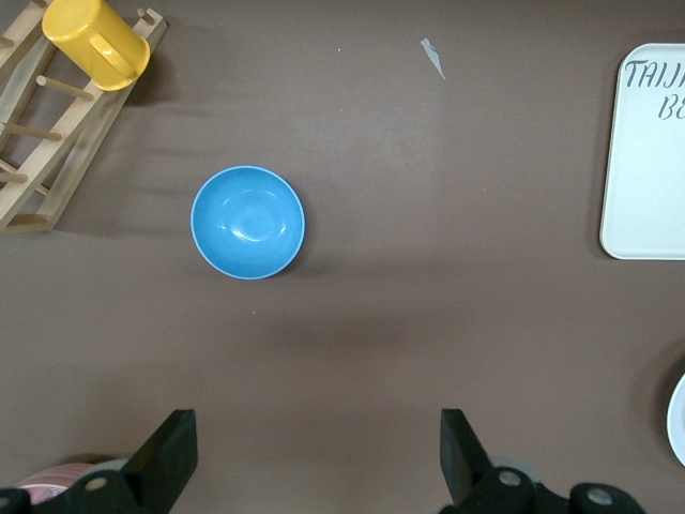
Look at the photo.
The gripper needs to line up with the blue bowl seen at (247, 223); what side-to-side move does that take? 4.6 inches left
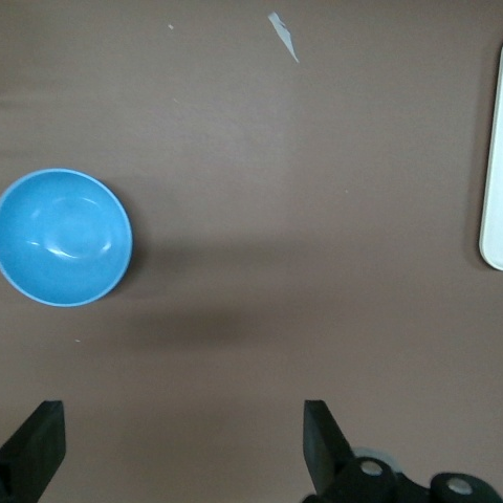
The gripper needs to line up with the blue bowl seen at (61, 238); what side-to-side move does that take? 5.9 inches left
